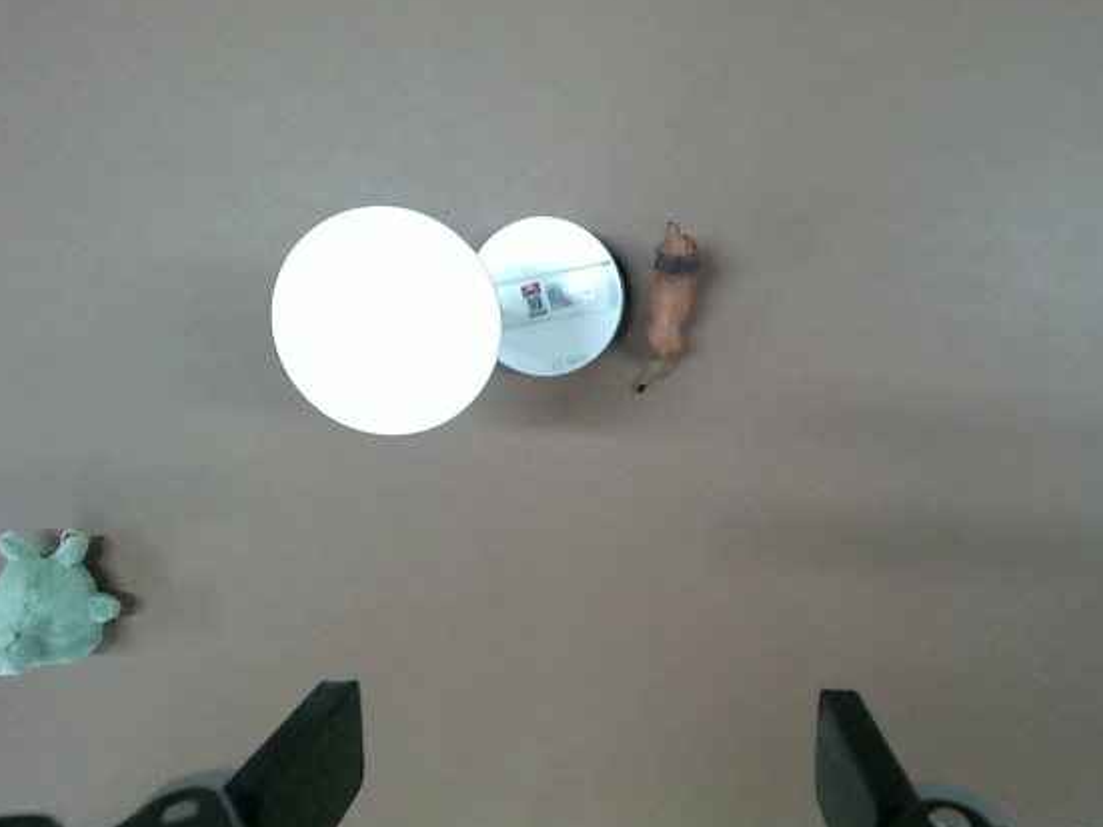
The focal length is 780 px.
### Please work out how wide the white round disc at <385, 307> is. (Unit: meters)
That'd be about 0.115 meters.

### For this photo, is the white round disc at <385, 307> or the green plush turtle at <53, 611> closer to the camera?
The white round disc, it seems.

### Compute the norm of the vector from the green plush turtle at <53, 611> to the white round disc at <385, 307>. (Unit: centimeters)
That's roughly 47.8 centimeters.

